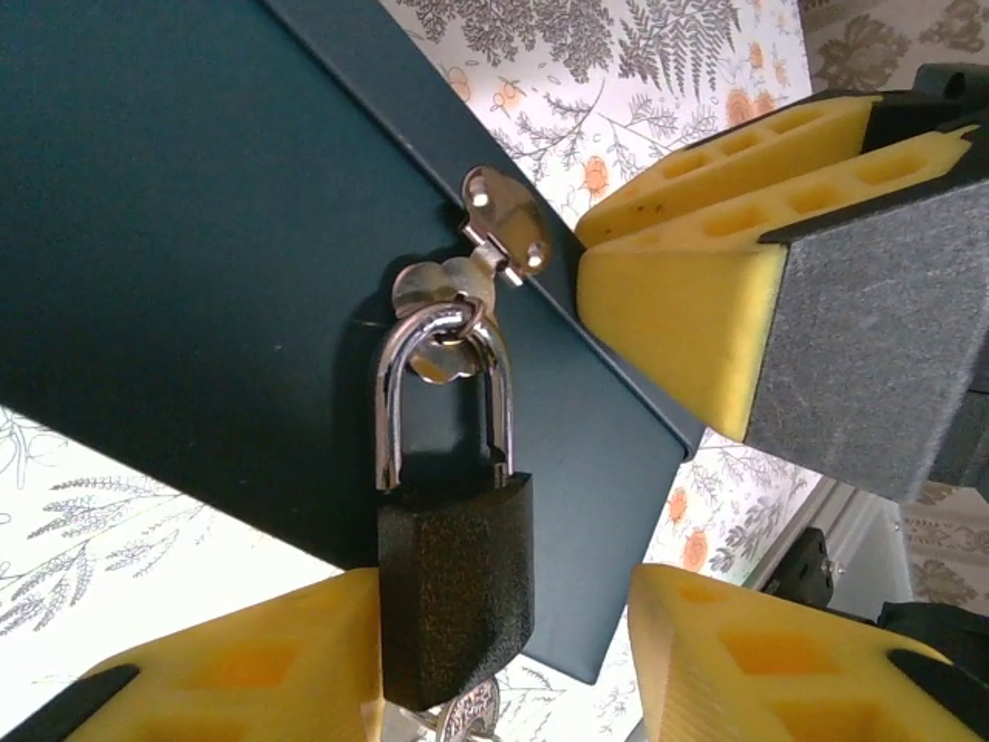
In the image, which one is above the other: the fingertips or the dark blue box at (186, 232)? The dark blue box at (186, 232).
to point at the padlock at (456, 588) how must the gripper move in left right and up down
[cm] Left 0.8 cm, then up 0.6 cm.
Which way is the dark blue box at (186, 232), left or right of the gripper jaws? Left.
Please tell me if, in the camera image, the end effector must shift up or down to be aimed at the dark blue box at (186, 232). Up.
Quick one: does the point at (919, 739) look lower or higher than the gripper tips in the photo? Lower.
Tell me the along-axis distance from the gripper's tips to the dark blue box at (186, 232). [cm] 0.7 cm.
